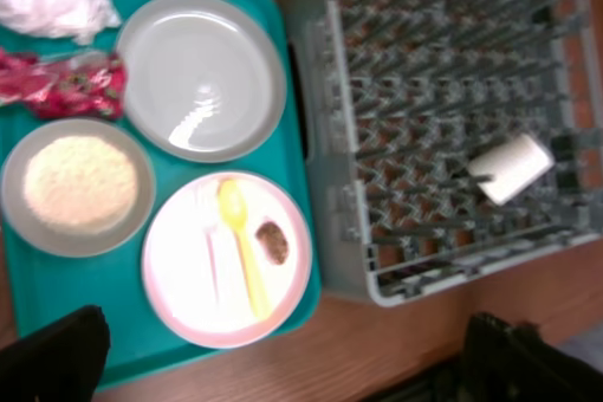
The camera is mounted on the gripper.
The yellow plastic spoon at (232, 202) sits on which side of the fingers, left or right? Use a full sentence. Horizontally, the yellow plastic spoon at (232, 202) is offset from the gripper to the left.
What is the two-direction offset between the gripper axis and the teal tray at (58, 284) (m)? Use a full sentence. To center the teal tray at (58, 284) on the tool axis, the gripper moves 0.215 m left and 0.165 m down.
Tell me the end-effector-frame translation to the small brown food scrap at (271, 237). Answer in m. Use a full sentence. Using the gripper's own axes, the move from the fingertips to the small brown food scrap at (271, 237) is 0.018 m left, 0.172 m down and 0.304 m forward.
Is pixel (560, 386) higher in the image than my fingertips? No.
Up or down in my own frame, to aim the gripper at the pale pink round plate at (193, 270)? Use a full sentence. In the gripper frame, pointing straight at the pale pink round plate at (193, 270) requires the gripper to move down.
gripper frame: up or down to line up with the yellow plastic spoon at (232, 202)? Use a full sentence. For pointing at the yellow plastic spoon at (232, 202), the required vertical shift in the tool frame is down.
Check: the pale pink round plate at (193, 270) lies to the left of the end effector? yes
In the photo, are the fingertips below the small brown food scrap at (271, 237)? Yes.
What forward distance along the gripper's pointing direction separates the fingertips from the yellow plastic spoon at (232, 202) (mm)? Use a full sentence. Projected onto the approach axis, the distance from the fingertips to the yellow plastic spoon at (232, 202) comes to 307 mm.
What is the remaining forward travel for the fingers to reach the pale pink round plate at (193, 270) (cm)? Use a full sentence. The gripper's remaining advance to be level with the pale pink round plate at (193, 270) is 26.0 cm.
